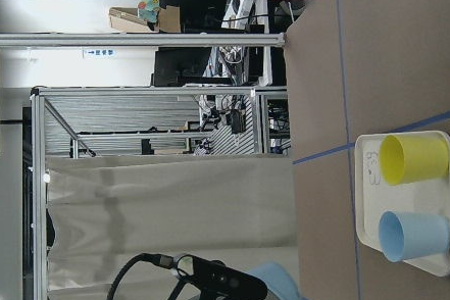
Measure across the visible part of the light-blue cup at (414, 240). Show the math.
Real size ≈ 6.5 cm
Endpoints: (414, 212), (414, 257)
Size in pixels = 257 − 212 = 45 px
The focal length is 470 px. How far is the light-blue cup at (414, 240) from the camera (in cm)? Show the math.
Depth = focal length × real size ÷ size in pixels = 470 × 6.5 ÷ 45 = 67.9 cm
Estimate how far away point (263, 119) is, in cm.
204.5
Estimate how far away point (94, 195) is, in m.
1.916
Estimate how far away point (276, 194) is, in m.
1.976
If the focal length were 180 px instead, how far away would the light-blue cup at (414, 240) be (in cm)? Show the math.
Depth = focal length × real size ÷ size in pixels = 180 × 6.5 ÷ 45 = 26.0 cm
